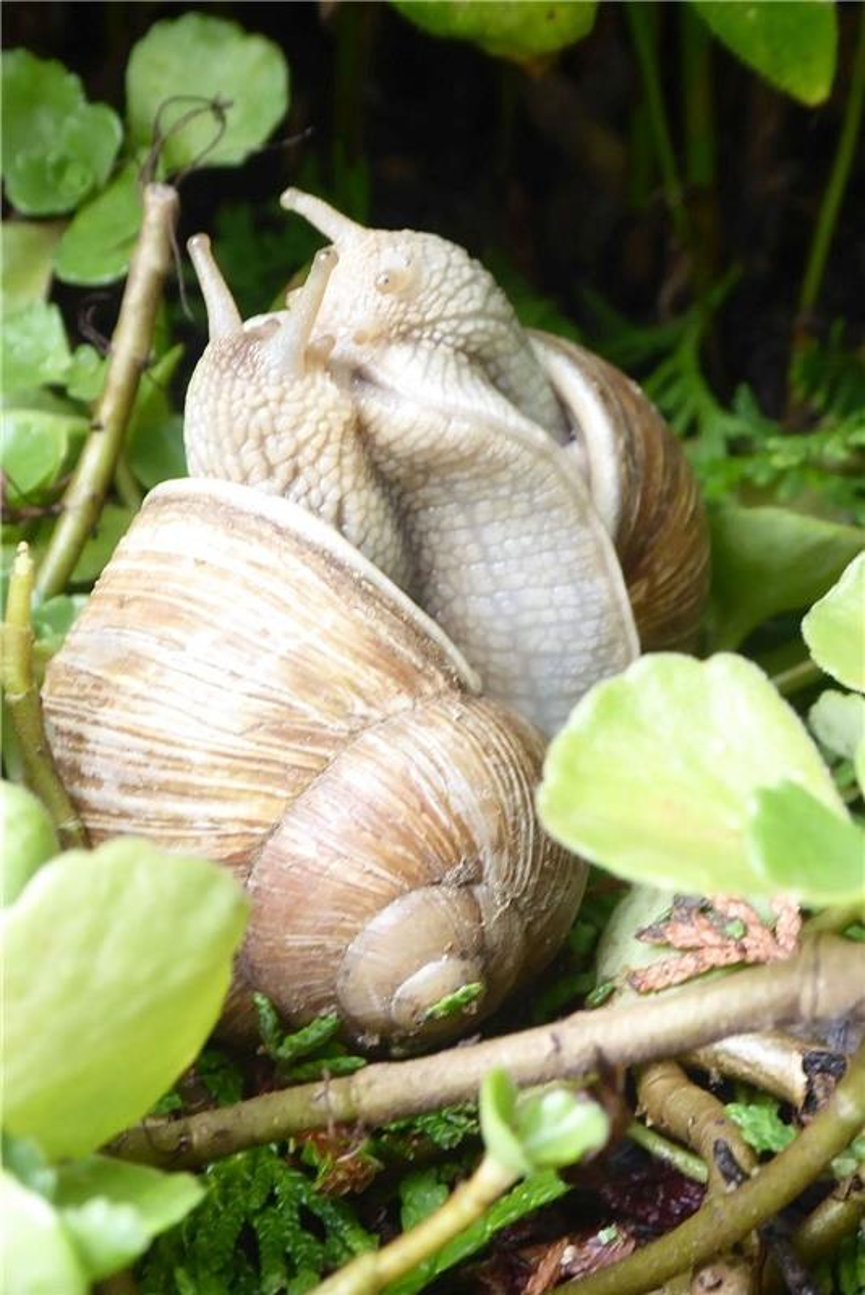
The thin twig near [114, 392] length?
a) 5 centimetres
b) 7 centimetres
c) 10 centimetres
d) 4 centimetres
d
Actual length of the brown snail shell near [311, 763], please.
a) 11 centimetres
b) 4 centimetres
c) 7 centimetres
d) 3 centimetres
b
Depth to the brown snail shell near [311, 763], please.
a) 31 centimetres
b) 17 centimetres
b
